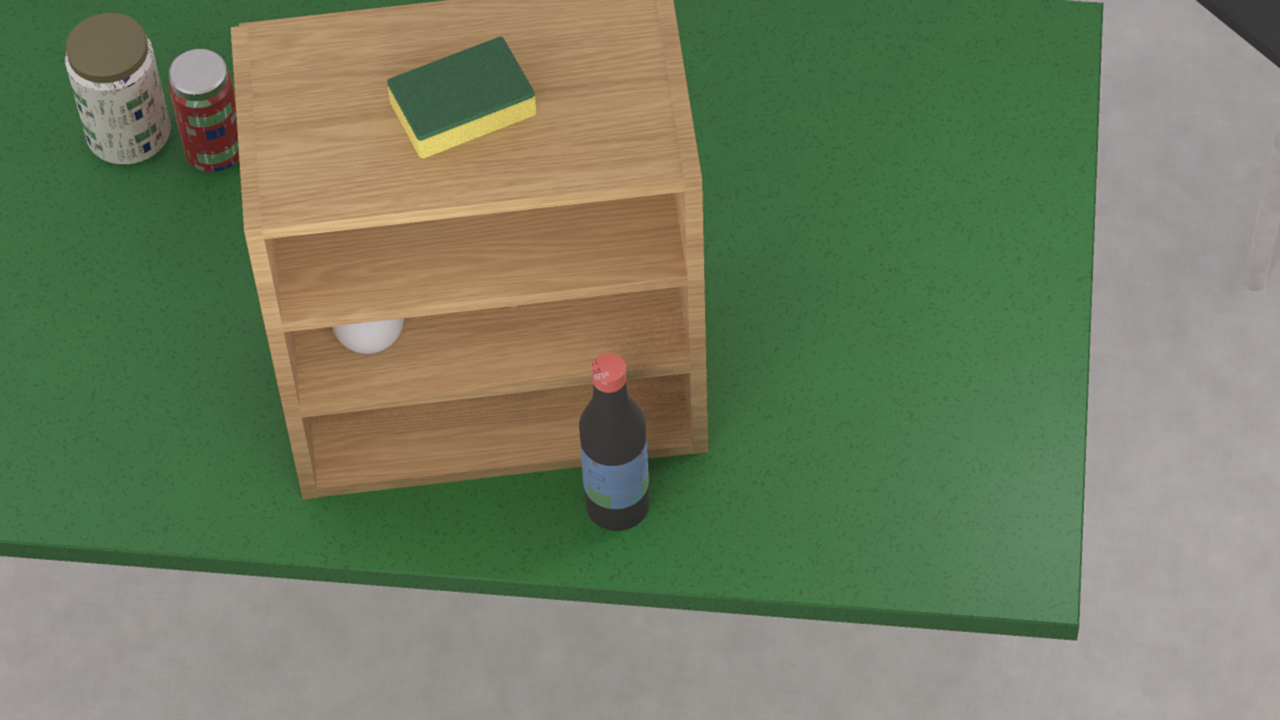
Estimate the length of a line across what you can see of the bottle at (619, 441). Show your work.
Real size ~ 5.9 cm
Edge pixels: (580, 444), (646, 440)
Size in pixels = sqrt((646 - 580)**2 + (444 - 440)**2) = 66 px
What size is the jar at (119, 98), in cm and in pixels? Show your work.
Real size ~ 15.9 cm
Edge pixels: (98, 14), (135, 162)
Size in pixels = sqrt((135 - 98)**2 + (162 - 14)**2) = 153 px
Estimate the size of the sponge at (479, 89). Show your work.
Real size ~ 11.2 cm
Edge pixels: (400, 120), (523, 73)
Size in pixels = sqrt((523 - 400)**2 + (120 - 73)**2) = 132 px
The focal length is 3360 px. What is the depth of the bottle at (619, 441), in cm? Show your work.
Depth = focal length * real size / size in pixels = 3360 * 5.9 / 66 = 300.4 cm
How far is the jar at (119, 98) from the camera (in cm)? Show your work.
Depth = focal length * real size / size in pixels = 3360 * 15.9 / 153 = 349.2 cm
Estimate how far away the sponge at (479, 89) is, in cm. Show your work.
Depth = focal length * real size / size in pixels = 3360 * 11.2 / 132 = 285.1 cm
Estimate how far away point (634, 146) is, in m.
2.82
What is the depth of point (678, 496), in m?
3.14
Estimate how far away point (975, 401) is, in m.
3.18
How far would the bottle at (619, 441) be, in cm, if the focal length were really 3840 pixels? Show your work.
Depth = focal length * real size / size in pixels = 3840 * 5.9 / 66 = 343.3 cm
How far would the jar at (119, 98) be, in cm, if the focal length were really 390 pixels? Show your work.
Depth = focal length * real size / size in pixels = 390 * 15.9 / 153 = 40.5 cm
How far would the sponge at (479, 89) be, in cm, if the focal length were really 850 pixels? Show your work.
Depth = focal length * real size / size in pixels = 850 * 11.2 / 132 = 72.1 cm
